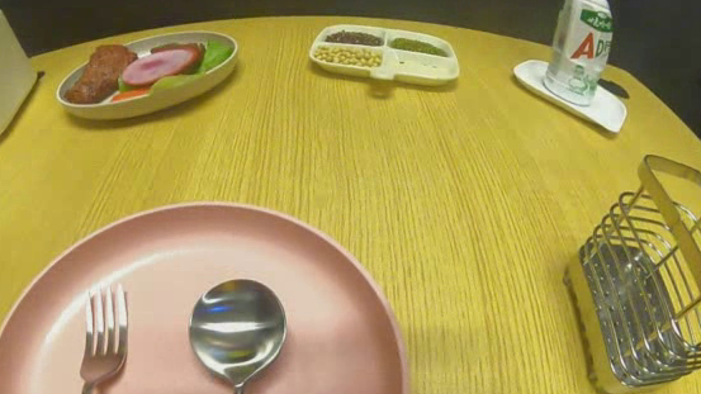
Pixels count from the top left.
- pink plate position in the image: [336, 332]
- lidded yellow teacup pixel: lidded yellow teacup not found
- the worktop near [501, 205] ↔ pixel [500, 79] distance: 25 cm
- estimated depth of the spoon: 15 cm
